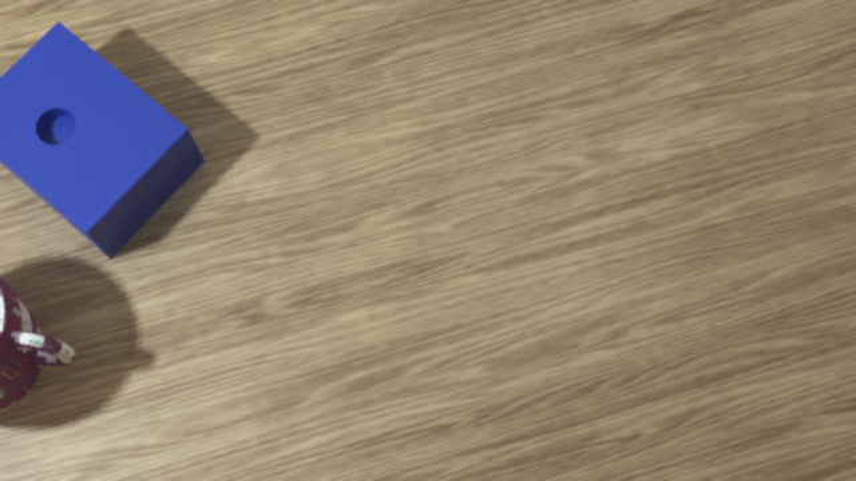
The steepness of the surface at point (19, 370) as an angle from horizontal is 86 deg.
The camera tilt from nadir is 17 deg.
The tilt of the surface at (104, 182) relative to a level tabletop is 0 deg.
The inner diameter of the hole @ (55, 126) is 26 millimetres.
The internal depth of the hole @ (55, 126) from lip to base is 14 millimetres.
